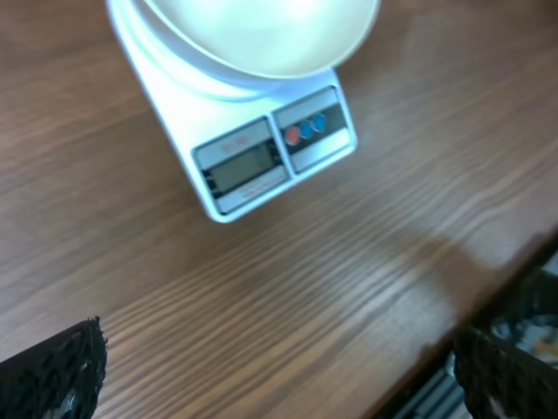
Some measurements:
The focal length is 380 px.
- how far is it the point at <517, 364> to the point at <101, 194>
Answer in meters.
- It comes to 0.260 m.
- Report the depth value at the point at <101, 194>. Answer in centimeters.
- Approximately 26.5 cm.
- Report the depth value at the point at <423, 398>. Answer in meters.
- The point at <423, 398> sits about 0.385 m away.
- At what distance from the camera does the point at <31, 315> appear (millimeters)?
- It's roughly 248 mm from the lens.
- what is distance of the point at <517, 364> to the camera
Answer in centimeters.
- Approximately 7.3 cm.
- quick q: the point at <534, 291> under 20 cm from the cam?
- no
